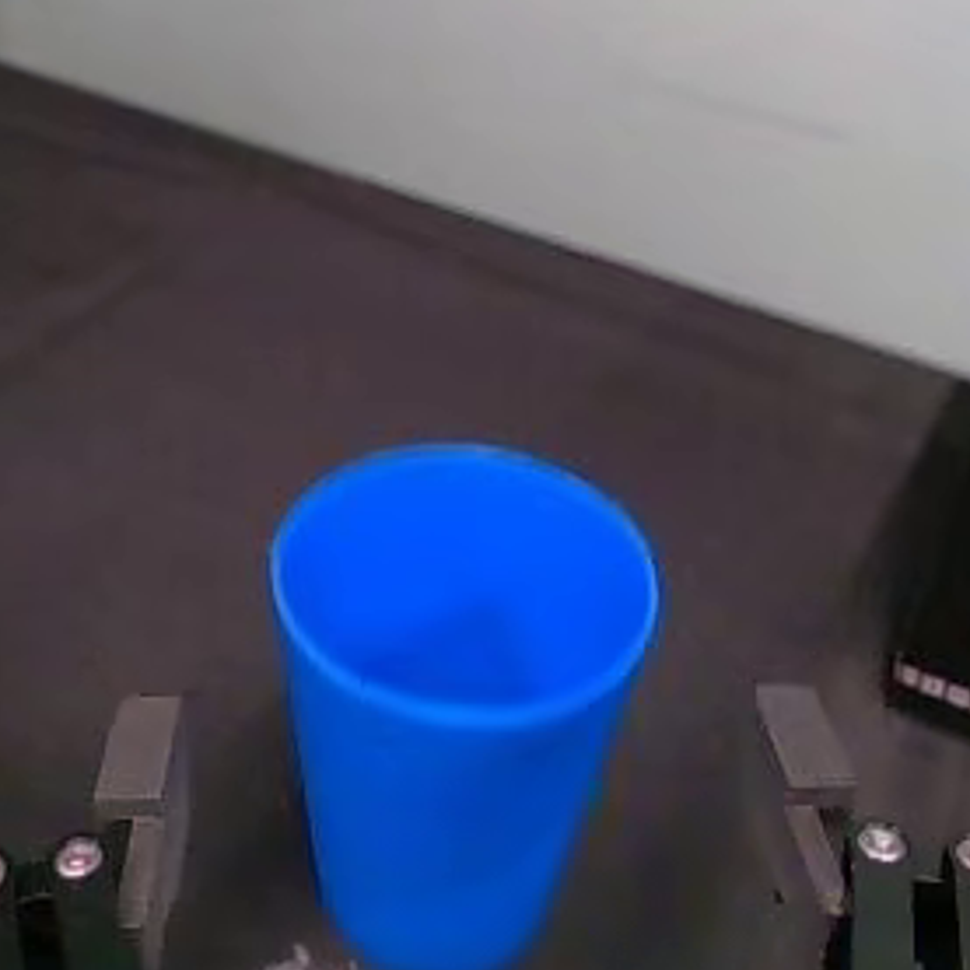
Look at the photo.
How long is the blue cup @ (460, 590) in reality? Answer in a sentence.
=> It measures roughly 9.4 cm.
Need depth of the blue cup @ (460, 590) from the camera. Tell me briefly.
=> Depth: 26.5 cm.
